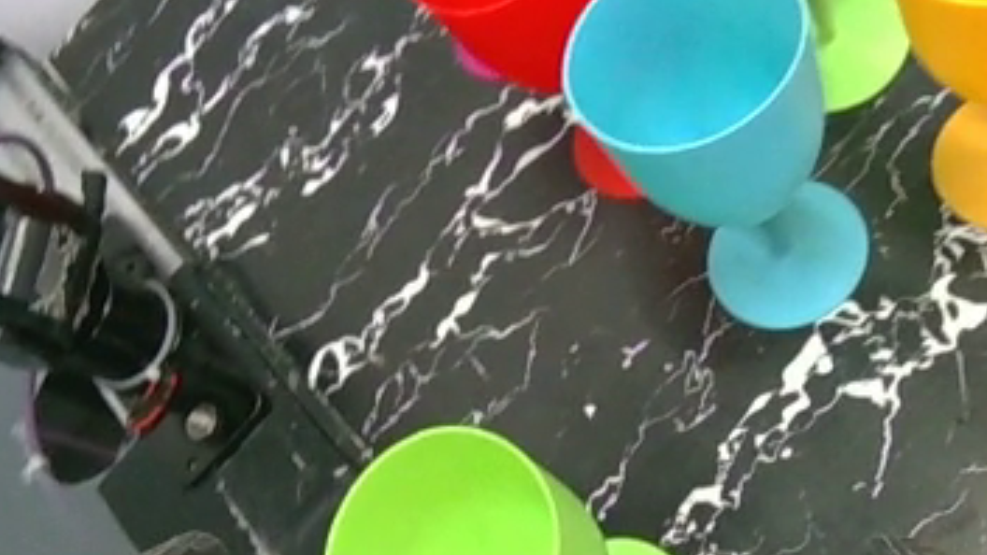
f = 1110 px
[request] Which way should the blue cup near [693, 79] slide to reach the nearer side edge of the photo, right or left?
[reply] Right
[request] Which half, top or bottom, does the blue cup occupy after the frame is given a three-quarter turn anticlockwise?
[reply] Bottom
